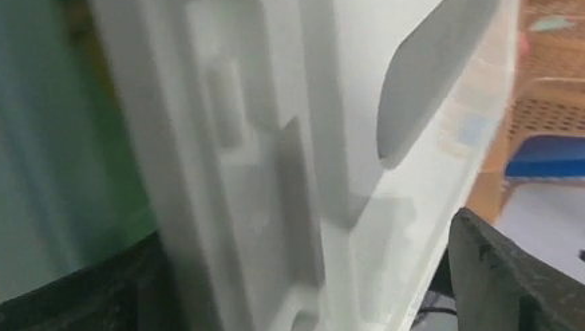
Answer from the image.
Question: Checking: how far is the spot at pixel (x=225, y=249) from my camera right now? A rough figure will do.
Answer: Its depth is about 0.11 meters.

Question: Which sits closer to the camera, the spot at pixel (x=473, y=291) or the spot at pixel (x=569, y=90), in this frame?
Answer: The spot at pixel (x=473, y=291) is nearer.

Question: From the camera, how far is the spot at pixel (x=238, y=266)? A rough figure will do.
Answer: Roughly 0.12 meters.

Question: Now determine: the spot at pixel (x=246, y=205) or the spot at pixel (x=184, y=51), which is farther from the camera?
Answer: The farther one is the spot at pixel (x=246, y=205).

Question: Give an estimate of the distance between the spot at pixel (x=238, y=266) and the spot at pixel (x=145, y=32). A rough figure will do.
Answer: Close to 0.05 meters.

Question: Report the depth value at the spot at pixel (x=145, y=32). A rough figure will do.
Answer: Depth: 0.09 meters.

